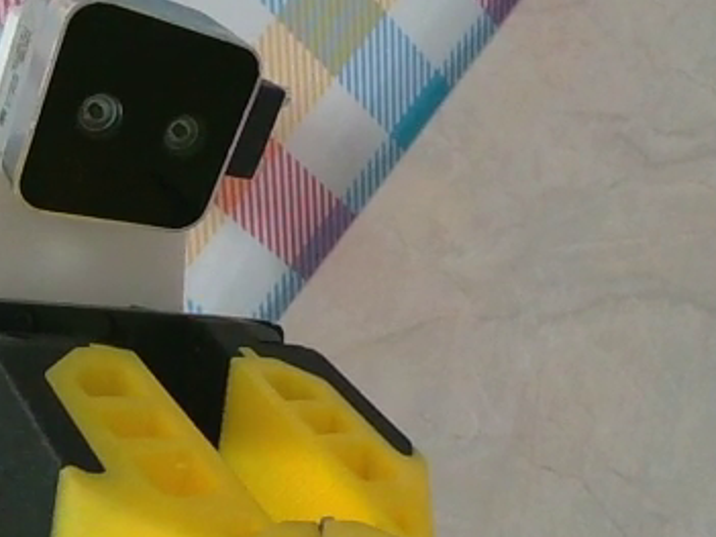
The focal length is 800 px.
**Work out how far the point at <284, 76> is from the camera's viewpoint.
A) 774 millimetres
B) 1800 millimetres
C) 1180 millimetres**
A

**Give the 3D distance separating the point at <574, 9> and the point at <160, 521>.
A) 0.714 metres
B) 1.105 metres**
A

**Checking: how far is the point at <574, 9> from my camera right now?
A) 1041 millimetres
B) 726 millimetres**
B

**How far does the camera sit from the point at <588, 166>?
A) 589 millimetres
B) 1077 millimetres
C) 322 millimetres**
A

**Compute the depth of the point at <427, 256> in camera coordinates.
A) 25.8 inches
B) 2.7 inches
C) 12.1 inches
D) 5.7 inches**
A

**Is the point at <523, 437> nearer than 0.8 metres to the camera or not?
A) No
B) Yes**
B

